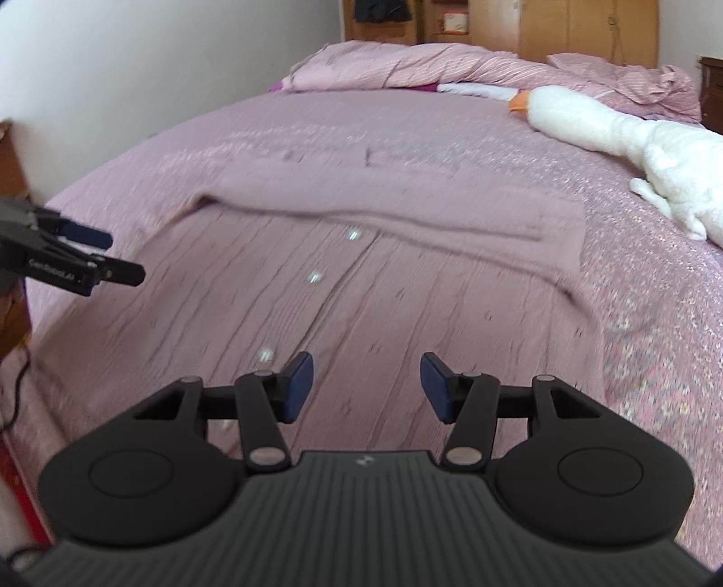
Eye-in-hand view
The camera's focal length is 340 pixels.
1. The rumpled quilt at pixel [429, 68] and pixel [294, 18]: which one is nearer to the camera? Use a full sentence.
Between the rumpled quilt at pixel [429, 68] and pixel [294, 18], the lens is nearest to the rumpled quilt at pixel [429, 68].
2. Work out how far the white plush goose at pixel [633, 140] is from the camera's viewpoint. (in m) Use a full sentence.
The depth of the white plush goose at pixel [633, 140] is 0.401 m.
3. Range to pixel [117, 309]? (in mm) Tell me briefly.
The distance between the lens and pixel [117, 309] is 250 mm.
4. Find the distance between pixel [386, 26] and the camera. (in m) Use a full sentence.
Seen from the camera, pixel [386, 26] lies at a depth of 2.563 m.
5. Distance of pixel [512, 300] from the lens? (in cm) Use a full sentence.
From where the picture was taken, pixel [512, 300] is about 23.1 cm away.
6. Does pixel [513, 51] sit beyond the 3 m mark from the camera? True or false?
False
